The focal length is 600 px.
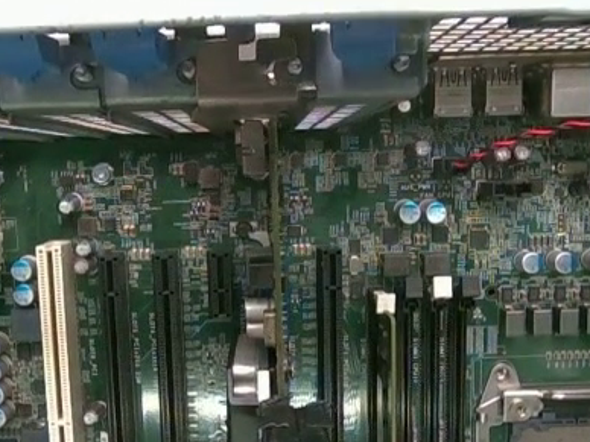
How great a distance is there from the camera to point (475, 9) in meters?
0.076

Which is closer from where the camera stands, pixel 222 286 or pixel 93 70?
pixel 93 70

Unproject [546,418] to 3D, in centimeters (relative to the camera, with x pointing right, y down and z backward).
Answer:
(9.8, 7.7, -23.8)

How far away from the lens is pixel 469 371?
0.236 meters

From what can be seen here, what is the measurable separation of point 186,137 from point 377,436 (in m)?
0.137

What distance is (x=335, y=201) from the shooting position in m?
0.227

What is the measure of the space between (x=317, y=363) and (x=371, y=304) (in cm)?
3.1

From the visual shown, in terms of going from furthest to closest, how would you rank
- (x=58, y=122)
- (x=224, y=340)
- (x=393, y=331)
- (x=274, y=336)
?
1. (x=224, y=340)
2. (x=393, y=331)
3. (x=274, y=336)
4. (x=58, y=122)

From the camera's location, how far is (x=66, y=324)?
0.705ft

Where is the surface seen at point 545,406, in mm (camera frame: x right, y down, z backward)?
(97, 72, -237)

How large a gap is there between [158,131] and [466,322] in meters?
0.135

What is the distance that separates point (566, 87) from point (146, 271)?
16.0cm

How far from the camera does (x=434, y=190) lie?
229 millimetres

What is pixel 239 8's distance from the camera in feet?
0.244

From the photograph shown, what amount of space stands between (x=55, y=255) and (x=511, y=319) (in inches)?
6.74

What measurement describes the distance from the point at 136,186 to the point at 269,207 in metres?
0.051

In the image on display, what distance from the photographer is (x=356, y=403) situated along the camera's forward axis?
0.767 ft

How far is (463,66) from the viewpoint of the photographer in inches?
8.06

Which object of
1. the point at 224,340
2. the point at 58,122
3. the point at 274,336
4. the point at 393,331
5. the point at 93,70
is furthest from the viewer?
the point at 224,340

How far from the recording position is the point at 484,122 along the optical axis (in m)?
0.226

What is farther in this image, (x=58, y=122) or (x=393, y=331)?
(x=393, y=331)

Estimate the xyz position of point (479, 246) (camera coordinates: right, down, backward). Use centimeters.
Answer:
(7.0, 1.0, -23.2)

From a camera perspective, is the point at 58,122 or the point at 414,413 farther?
the point at 414,413
